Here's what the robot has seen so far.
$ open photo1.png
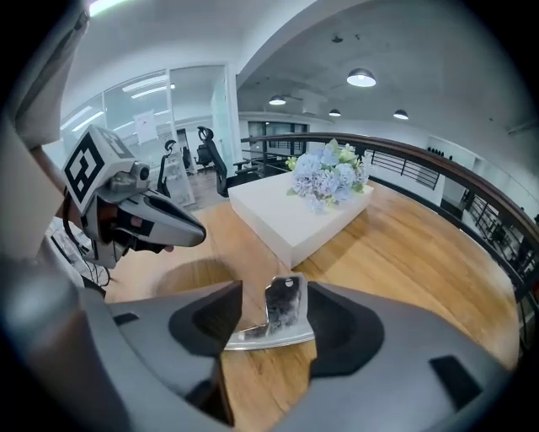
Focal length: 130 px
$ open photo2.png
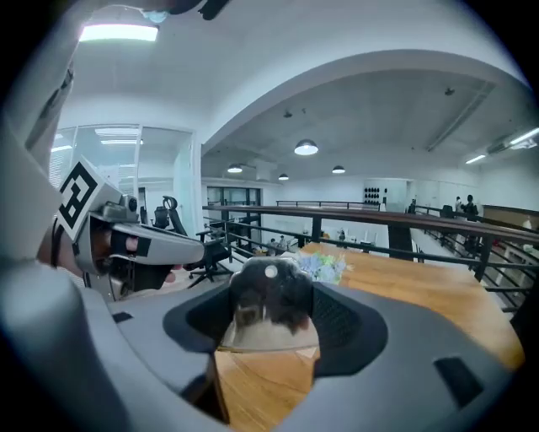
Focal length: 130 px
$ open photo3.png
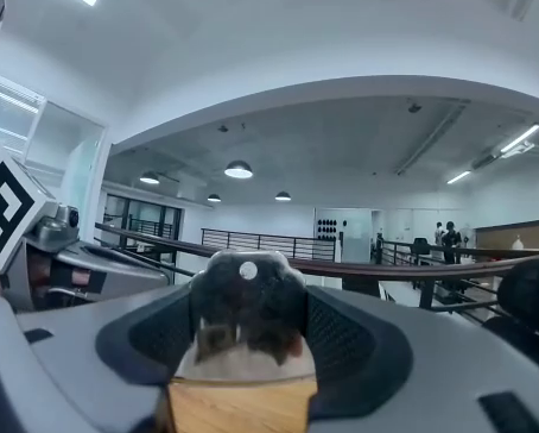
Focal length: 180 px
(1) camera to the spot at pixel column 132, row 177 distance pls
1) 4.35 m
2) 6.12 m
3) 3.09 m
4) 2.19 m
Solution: 1
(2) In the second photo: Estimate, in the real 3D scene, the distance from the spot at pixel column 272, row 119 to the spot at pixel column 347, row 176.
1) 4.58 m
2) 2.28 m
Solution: 1
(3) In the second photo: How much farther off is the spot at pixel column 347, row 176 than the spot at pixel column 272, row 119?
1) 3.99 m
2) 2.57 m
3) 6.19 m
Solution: 2
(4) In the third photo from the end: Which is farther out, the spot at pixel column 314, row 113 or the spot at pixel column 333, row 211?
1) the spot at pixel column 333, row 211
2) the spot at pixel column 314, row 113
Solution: 2
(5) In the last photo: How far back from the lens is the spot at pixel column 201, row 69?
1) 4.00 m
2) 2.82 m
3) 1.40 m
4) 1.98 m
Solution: 3
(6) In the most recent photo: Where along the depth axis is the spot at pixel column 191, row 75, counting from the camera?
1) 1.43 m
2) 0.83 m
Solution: 1
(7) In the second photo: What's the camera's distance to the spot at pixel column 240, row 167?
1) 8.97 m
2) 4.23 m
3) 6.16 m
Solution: 2
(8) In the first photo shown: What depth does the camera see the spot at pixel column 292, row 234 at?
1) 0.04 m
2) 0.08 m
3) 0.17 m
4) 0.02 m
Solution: 3
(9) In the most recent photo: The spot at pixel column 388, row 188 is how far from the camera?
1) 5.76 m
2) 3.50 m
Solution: 1
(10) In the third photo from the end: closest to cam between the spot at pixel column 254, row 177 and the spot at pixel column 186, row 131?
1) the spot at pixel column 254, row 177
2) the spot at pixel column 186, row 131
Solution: 1
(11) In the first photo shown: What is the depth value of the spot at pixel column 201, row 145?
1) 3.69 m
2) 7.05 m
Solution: 1
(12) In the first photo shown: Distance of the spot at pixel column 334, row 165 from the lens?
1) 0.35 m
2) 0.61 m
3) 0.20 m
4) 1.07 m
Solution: 3
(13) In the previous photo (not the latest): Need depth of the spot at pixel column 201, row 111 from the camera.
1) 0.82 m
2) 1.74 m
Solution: 2
